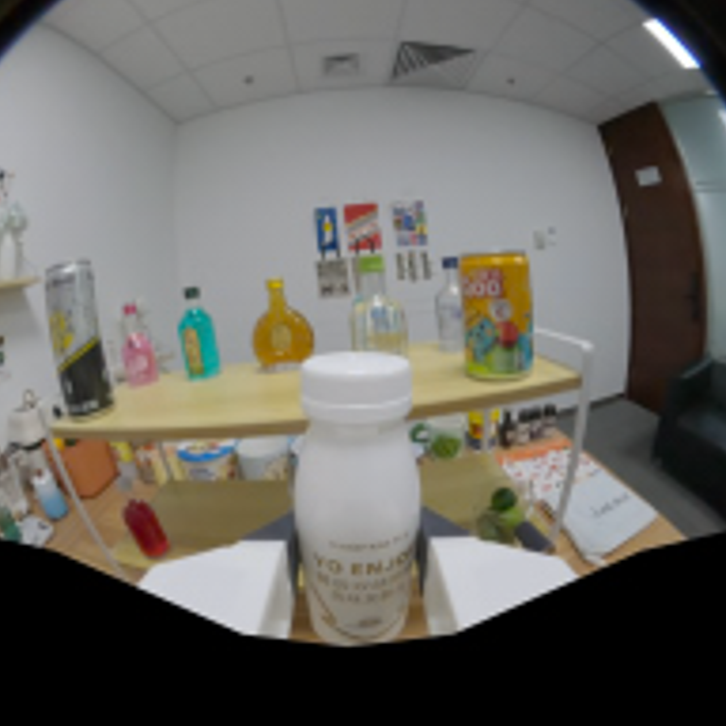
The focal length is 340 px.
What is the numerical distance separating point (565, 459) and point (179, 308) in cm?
216.1

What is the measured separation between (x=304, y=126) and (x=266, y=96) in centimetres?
39.4

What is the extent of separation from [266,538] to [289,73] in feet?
7.528

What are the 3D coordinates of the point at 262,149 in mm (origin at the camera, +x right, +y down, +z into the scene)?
(-644, -1400, 1762)

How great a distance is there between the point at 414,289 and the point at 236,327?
45.77 inches

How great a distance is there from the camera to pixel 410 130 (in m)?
1.790

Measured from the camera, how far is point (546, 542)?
20.2 cm

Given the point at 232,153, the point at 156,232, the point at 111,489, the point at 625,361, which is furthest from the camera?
the point at 625,361

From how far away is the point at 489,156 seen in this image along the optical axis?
6.079 ft

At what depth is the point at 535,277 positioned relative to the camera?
2066mm

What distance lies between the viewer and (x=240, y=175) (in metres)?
1.793

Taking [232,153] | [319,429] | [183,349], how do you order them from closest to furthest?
[319,429] < [183,349] < [232,153]

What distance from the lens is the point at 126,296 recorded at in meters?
1.311

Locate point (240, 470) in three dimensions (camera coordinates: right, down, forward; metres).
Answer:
(-0.272, 0.244, 0.678)

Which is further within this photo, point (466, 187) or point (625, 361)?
point (625, 361)

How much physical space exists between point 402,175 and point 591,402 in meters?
2.367

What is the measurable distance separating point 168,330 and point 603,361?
128.91 inches

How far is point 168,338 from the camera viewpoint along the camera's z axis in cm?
173.3

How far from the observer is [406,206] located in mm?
1910

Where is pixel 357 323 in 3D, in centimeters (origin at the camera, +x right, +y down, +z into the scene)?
(-0.4, -2.7, 22.4)

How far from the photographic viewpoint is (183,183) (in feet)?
5.781

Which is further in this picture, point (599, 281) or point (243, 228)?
point (599, 281)

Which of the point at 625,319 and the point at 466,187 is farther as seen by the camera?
the point at 625,319
